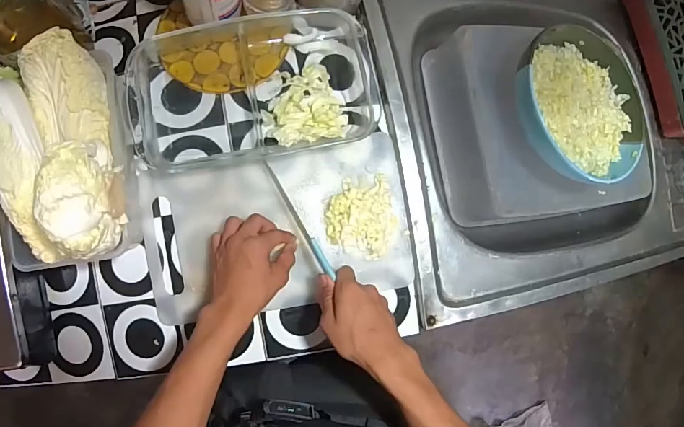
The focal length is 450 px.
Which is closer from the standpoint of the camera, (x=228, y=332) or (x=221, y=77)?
(x=228, y=332)

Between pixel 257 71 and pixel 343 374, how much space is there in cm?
39.8

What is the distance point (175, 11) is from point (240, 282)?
1.229 ft

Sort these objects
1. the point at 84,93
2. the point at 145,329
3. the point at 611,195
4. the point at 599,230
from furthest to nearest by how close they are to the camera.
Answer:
the point at 599,230 > the point at 611,195 > the point at 145,329 > the point at 84,93

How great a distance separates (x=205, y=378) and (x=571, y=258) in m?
0.53

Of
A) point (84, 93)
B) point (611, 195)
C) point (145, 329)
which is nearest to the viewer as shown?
point (84, 93)

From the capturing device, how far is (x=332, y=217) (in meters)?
0.54

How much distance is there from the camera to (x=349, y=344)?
43.6 centimetres

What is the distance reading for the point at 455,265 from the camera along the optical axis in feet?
1.87

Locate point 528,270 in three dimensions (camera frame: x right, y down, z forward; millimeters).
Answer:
(267, 74, 589)

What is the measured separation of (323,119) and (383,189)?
4.50 inches

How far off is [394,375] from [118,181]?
32.7cm

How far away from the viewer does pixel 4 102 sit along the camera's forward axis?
33.3 centimetres

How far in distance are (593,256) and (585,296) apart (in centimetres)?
108.4

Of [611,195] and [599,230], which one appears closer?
[611,195]

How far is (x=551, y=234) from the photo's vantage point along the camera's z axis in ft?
2.30

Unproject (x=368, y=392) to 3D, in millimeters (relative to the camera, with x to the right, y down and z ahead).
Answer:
(37, 214, 509)

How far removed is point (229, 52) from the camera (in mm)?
529

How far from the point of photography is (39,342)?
0.45 m

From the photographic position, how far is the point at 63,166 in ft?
1.14

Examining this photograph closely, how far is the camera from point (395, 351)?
16.55 inches

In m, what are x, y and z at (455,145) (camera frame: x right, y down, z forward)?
(0.166, -0.099, 0.627)
